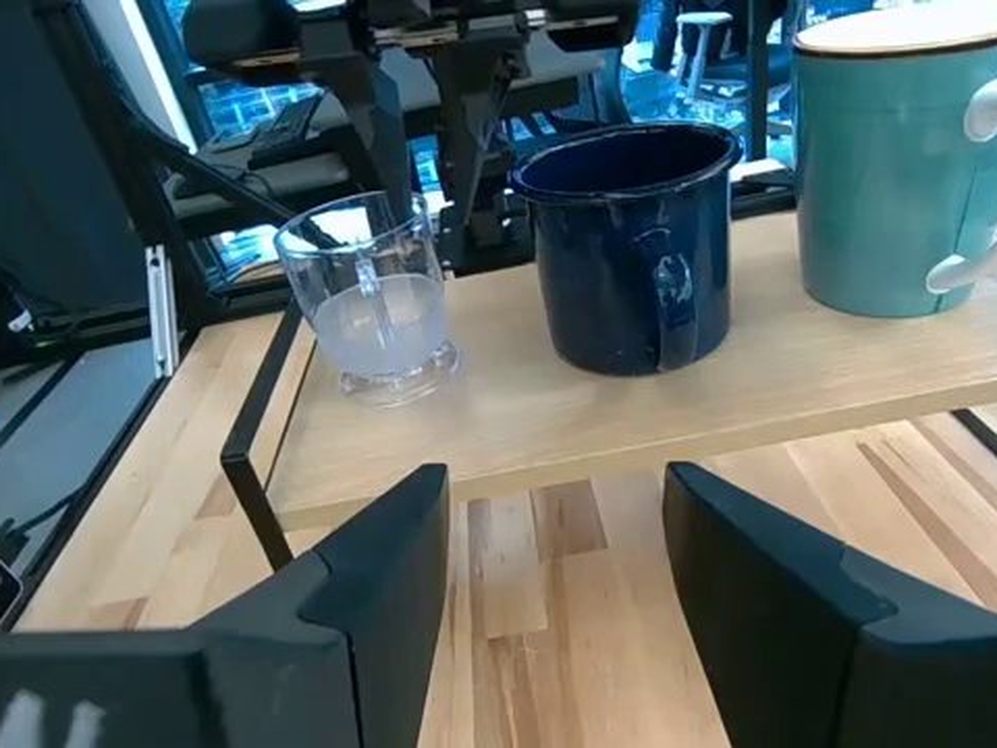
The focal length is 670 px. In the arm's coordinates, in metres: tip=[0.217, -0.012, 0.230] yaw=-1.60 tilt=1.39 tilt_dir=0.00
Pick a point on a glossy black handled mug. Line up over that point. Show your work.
Glossy black handled mug: at (624, 318)
Spot straight below the gripper: below the picture
Gap right in the picture: about 0.033 m
Gap up in the picture: about 0.176 m
Picture right, in the arm's axes = (cos(yaw), sin(yaw)) = (cos(-1.60), sin(-1.60)) = (-0.029, -1.000)
Picture up, in the arm's axes = (-sin(yaw), cos(yaw)) = (1.000, -0.029)
Move = gap right * picture right + gap up * picture up = 0.033 * (-0.029, -1.000) + 0.176 * (1.000, -0.029) = (0.175, -0.038) m
Goal = tip + move = (0.217, -0.012) + (0.175, -0.038) = (0.392, -0.050) m
Length of the move = sqrt(0.175^2 + (-0.038)^2) = 0.179 m
Already lined up (within 0.02 m)? 0.179 >= 0.02, so no
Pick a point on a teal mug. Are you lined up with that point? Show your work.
Teal mug: at (919, 73)
Spot straight below the gripper: below the picture
Gap right in the picture: about 0.150 m
Gap up in the picture: about 0.185 m
Picture right, in the arm's axes = (cos(yaw), sin(yaw)) = (cos(-1.60), sin(-1.60)) = (-0.029, -1.000)
Picture up, in the arm's axes = (-sin(yaw), cos(yaw)) = (1.000, -0.029)
Move = gap right * picture right + gap up * picture up = 0.150 * (-0.029, -1.000) + 0.185 * (1.000, -0.029) = (0.181, -0.155) m
Goal = tip + move = (0.217, -0.012) + (0.181, -0.155) = (0.398, -0.167) m
Length of the move = sqrt(0.181^2 + (-0.155)^2) = 0.238 m
Lined up (within 0.02 m)? 0.238 >= 0.02, so no
